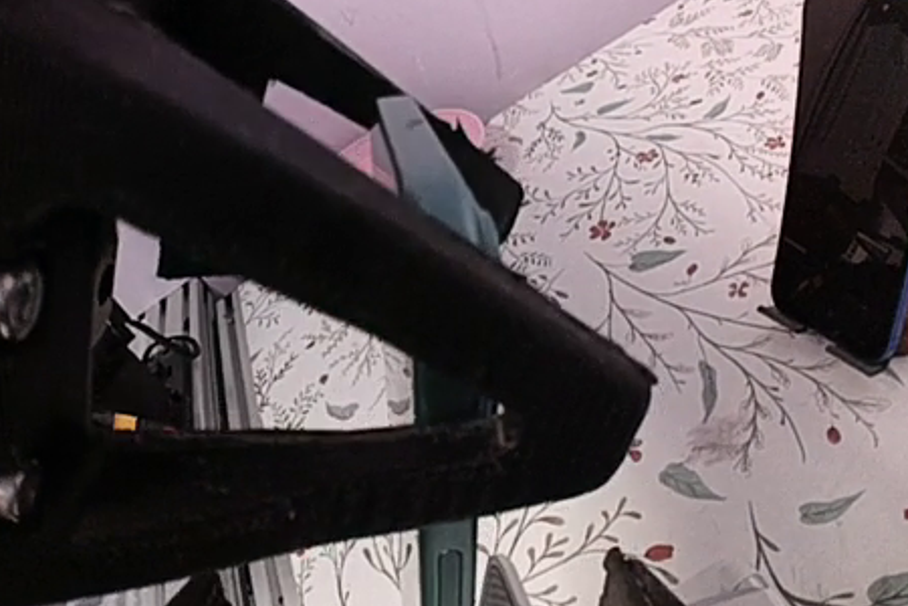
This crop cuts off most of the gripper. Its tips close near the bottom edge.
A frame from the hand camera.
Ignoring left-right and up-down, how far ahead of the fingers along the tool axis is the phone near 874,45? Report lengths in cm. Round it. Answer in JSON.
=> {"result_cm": 16}
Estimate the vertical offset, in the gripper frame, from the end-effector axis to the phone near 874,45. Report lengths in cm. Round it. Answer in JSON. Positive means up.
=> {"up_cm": 7}
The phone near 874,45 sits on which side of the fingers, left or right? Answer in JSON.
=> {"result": "right"}
